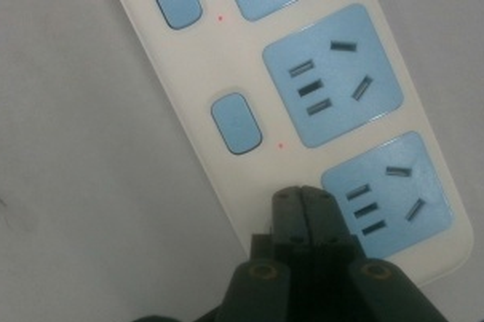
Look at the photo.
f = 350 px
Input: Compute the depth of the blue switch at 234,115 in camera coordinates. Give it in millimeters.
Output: roughly 107 mm
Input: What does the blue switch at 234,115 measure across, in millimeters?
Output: roughly 11 mm
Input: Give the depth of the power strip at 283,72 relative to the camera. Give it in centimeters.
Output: roughly 10.5 cm
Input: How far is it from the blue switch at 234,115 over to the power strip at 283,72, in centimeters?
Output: roughly 2.0 cm
